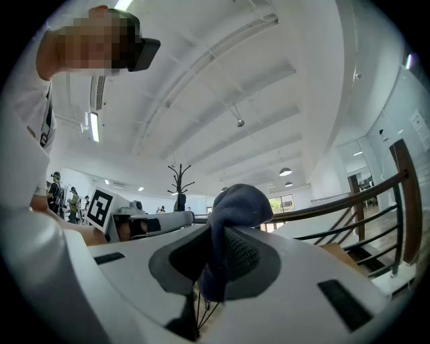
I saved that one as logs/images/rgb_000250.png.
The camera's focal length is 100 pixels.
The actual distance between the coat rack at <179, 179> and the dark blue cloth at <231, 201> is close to 5 feet.
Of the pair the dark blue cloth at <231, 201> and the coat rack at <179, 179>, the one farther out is the coat rack.
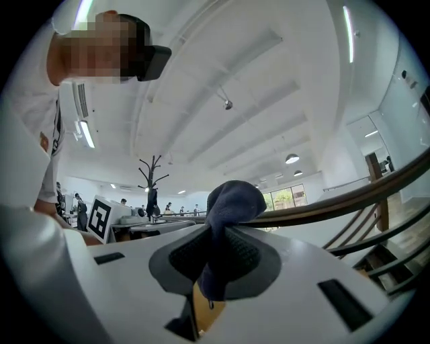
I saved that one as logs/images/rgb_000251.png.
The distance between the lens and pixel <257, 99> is 10 feet.
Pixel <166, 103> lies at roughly 8 feet from the camera.
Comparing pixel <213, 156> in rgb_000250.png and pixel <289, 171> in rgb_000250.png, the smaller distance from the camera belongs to pixel <289, 171> in rgb_000250.png.
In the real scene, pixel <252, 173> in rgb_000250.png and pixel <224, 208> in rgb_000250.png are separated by 23 feet, point to point.
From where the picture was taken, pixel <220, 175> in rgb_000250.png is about 23 feet away.
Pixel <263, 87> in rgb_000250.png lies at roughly 7 feet from the camera.
